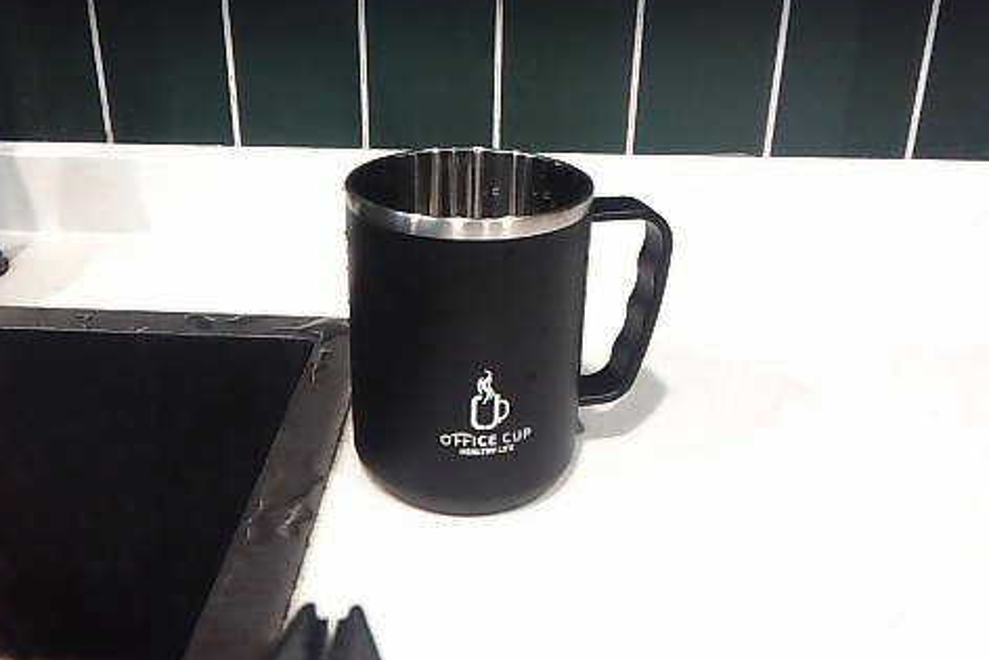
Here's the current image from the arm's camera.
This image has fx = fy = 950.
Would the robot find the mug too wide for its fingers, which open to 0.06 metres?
yes
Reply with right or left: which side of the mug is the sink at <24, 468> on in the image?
left
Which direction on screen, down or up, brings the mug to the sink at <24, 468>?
down
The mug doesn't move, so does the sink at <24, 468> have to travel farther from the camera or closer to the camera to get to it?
closer
